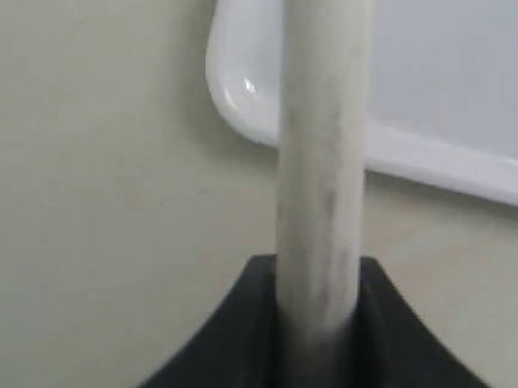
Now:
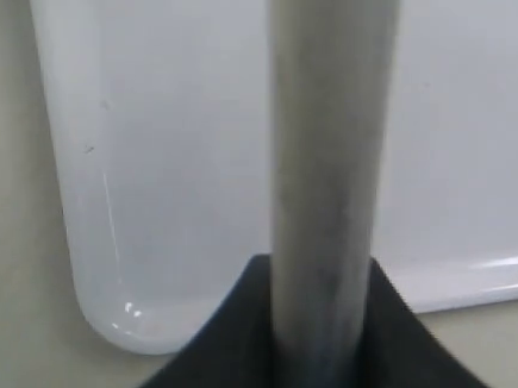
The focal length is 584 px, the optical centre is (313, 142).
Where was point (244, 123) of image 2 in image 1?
out of view
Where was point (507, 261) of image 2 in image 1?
out of view
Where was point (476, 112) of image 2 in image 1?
out of view
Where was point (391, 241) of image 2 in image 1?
[499, 126]
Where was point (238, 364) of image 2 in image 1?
on the gripper
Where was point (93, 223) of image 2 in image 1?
out of view
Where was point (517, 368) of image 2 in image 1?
out of view
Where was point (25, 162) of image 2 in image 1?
out of view
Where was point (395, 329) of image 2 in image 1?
on the gripper
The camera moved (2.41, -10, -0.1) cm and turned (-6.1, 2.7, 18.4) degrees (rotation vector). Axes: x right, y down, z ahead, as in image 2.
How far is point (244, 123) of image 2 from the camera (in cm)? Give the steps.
Match in image 1: out of view, so can't triangulate
Estimated depth ≈ 23.5 cm
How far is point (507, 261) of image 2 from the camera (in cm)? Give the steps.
Match in image 1: out of view, so can't triangulate
Estimated depth ≈ 26.7 cm
